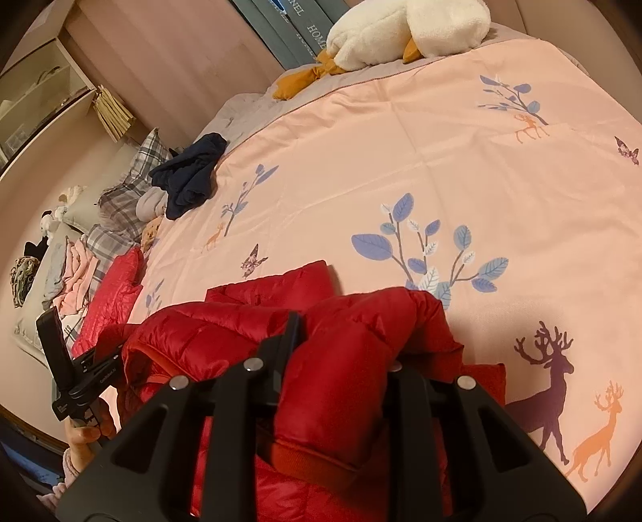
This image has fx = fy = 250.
Can you tell how far the surface at (460, 83) is from the camera, in centimeters? 35.2 cm
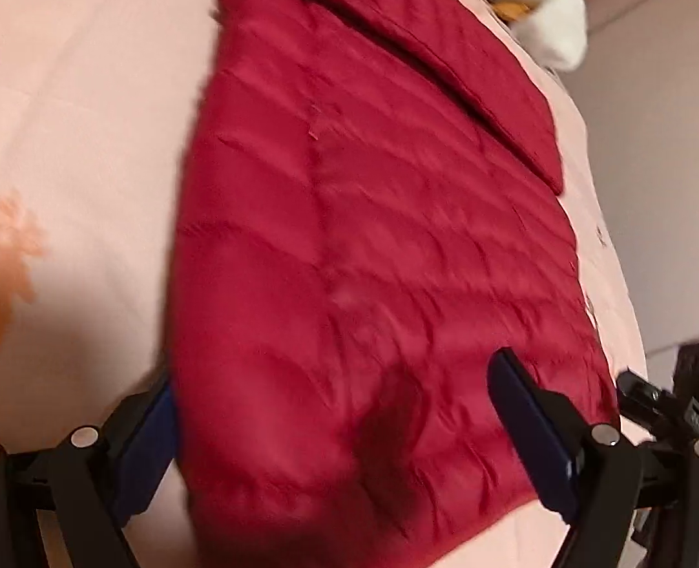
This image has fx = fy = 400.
Can you tell how far the surface at (131, 150) is from the camera, in centimeters? 11.3 cm
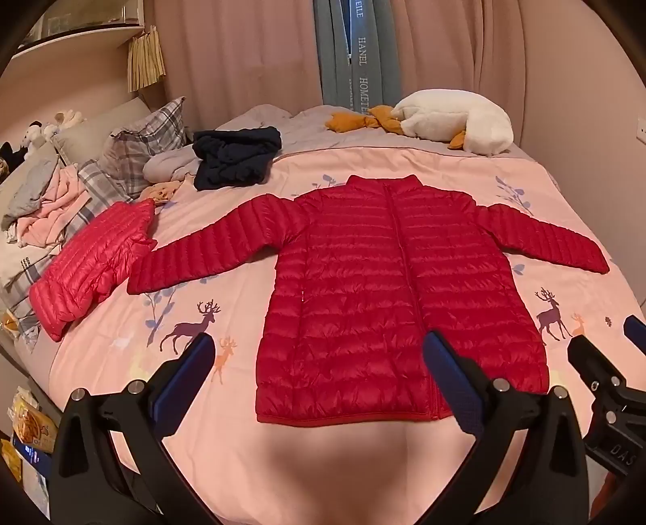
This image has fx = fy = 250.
Can you tell how far the surface at (137, 295) is from the camera, in centimeters? 41.8 cm
